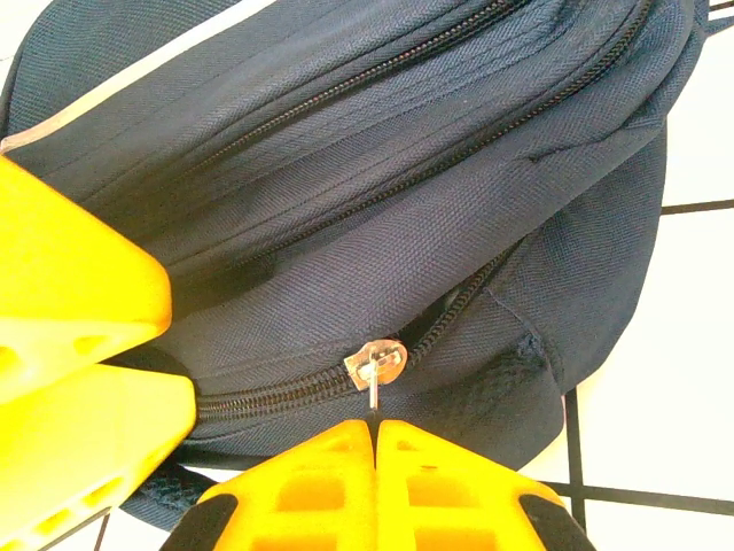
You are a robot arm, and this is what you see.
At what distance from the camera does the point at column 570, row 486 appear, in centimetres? Approximately 14.3 centimetres
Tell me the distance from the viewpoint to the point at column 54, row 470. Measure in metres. Approximately 0.103 metres
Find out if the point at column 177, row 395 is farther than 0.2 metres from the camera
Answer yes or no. No
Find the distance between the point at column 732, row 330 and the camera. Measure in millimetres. Approximately 144 millimetres
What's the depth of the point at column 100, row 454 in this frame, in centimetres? Approximately 10.8 centimetres
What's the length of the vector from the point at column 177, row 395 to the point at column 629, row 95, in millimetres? Approximately 145 millimetres
